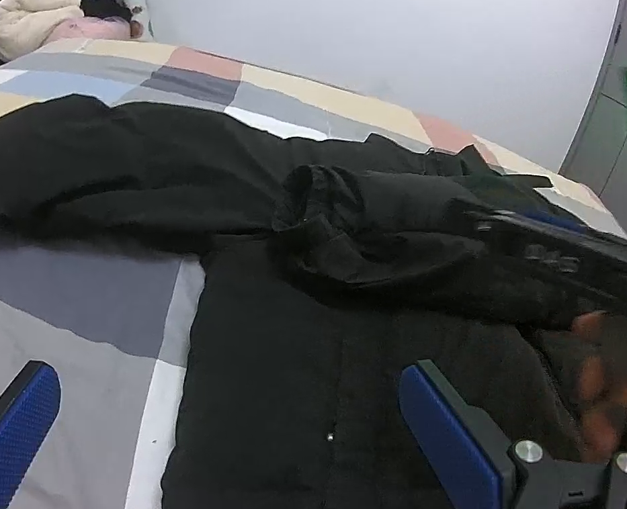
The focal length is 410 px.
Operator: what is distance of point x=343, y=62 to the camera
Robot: 181.3 centimeters
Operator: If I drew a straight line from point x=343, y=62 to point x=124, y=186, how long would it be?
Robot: 172.4 centimeters
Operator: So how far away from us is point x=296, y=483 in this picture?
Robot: 19.5 centimeters
